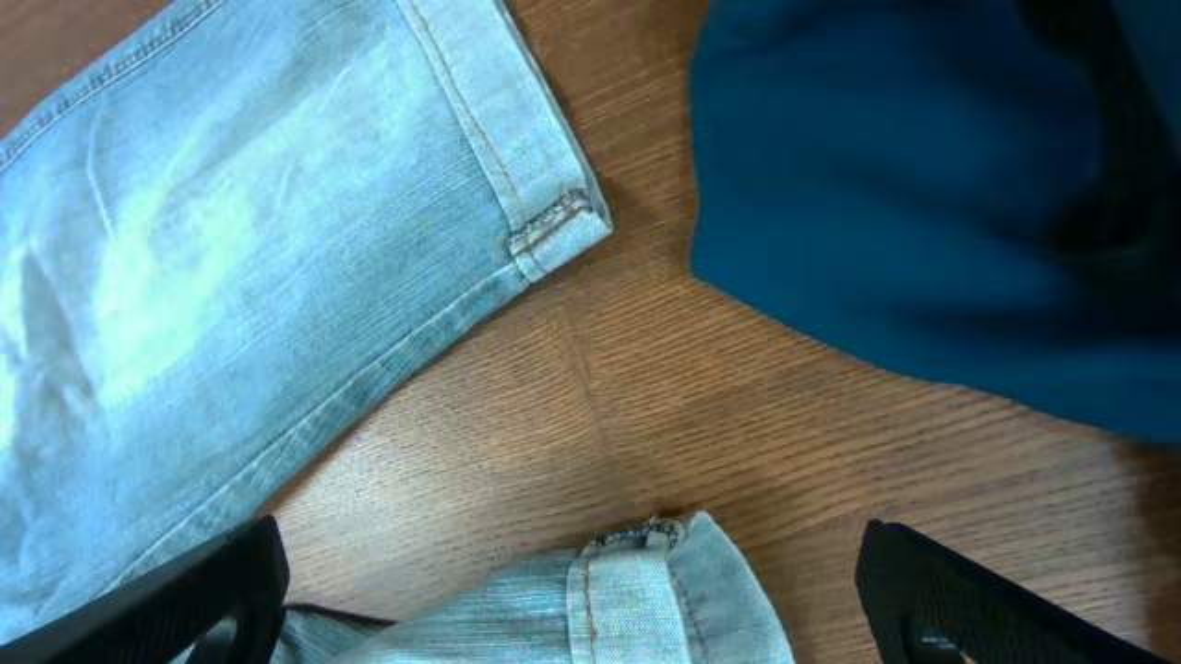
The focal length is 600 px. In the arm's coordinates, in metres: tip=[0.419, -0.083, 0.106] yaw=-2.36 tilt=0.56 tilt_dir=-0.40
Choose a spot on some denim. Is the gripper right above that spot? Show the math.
Denim: pixel (298, 185)
Going straight down, the gripper lands at: (664, 457)
Offset right in the image ≈ -0.156 m
Offset up in the image ≈ 0.108 m
Image right, in the arm's axes = (cos(yaw), sin(yaw)) = (cos(-2.36), sin(-2.36)) = (-0.710, -0.704)
Image up, in the arm's axes = (-sin(yaw), cos(yaw)) = (0.704, -0.710)
Move = offset right × image right + offset up × image up = -0.156 × (-0.710, -0.704) + 0.108 × (0.704, -0.710) = (0.187, 0.033) m
New position = tip + move = (0.419, -0.083) + (0.187, 0.033) = (0.606, -0.050) m
Length of the move = √(0.187² + 0.033²) = 0.190 m
Lined up (within 0.02 m)? 0.190 ≥ 0.02, so no
